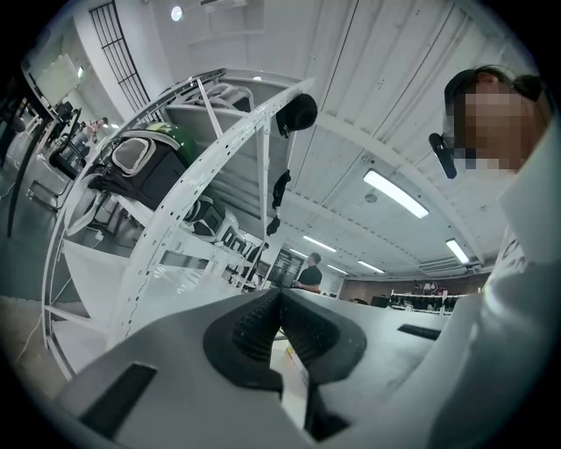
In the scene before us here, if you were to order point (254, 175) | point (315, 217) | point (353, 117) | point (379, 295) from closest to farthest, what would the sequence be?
point (254, 175), point (353, 117), point (315, 217), point (379, 295)

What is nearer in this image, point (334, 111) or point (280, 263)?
point (334, 111)

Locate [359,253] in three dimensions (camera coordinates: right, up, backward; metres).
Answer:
(2.904, -1.043, -4.359)

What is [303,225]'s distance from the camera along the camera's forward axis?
4460mm

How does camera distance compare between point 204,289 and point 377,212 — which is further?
point 377,212

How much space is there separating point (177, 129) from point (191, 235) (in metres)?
0.343

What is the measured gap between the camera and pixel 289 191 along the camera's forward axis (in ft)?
10.346

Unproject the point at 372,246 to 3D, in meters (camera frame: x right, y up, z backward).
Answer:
(2.853, -0.691, -3.568)

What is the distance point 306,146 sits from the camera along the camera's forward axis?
74.52 inches

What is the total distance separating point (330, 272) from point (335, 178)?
430.8cm

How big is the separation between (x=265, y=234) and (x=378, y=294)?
5.642 metres

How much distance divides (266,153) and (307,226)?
4060mm

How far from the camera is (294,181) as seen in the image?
2.790 metres

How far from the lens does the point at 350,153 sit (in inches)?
65.30

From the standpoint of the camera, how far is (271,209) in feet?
6.182

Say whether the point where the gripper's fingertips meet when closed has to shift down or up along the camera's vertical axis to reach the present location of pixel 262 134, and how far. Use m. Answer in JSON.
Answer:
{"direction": "up", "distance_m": 0.346}

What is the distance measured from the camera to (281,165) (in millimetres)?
1045

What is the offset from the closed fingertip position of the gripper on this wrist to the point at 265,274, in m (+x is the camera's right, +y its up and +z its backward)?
(-0.623, -2.026, -5.121)

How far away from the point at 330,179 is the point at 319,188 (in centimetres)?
38.9

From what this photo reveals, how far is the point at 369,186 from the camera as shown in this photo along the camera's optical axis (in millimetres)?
1972

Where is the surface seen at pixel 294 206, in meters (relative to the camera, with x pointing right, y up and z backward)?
(0.387, 0.498, -3.635)

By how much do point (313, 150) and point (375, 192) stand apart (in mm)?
1309

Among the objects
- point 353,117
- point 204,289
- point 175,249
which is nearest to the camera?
point 175,249

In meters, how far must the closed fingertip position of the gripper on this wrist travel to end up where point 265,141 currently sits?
0.470

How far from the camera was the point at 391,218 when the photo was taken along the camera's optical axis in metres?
2.317

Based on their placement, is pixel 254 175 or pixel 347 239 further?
pixel 347 239

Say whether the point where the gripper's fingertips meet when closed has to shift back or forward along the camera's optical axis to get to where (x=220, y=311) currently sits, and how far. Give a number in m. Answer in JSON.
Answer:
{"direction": "back", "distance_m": 0.043}
